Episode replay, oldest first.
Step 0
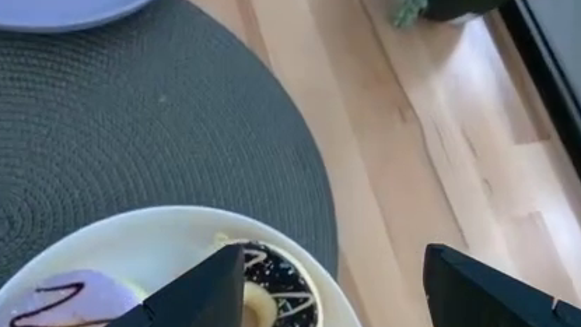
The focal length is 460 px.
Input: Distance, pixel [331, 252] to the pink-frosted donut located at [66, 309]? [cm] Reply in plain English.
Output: A straight line from pixel [331, 252] to the pink-frosted donut located at [66, 309] would be 14.6cm long.
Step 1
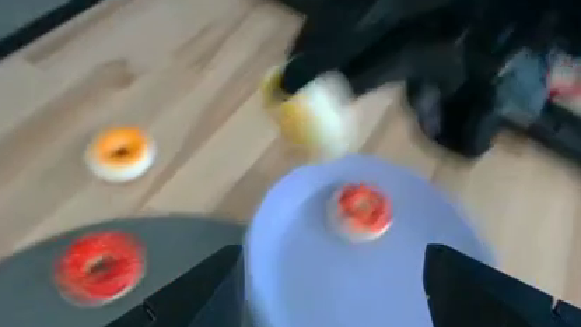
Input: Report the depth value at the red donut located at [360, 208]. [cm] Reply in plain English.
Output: The distance between the lens and the red donut located at [360, 208] is 36.1cm.
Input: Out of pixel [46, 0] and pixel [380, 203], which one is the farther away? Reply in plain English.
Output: Between pixel [46, 0] and pixel [380, 203], the more distant from the lens is pixel [46, 0].
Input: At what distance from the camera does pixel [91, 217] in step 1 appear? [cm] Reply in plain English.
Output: Measured from the camera, pixel [91, 217] in step 1 is 33.2cm away.
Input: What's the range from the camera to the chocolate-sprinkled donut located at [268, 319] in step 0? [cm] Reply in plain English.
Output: The camera is separated from the chocolate-sprinkled donut located at [268, 319] in step 0 by 21.5cm.
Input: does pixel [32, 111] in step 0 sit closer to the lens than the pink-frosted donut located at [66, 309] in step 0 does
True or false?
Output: False.
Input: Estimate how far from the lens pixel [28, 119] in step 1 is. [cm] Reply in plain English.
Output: Pixel [28, 119] in step 1 has a depth from the camera of 37.2cm.
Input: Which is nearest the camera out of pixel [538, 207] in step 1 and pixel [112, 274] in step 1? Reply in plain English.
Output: Looking at pixel [538, 207] in step 1 and pixel [112, 274] in step 1, the camera sits closer to pixel [112, 274] in step 1.
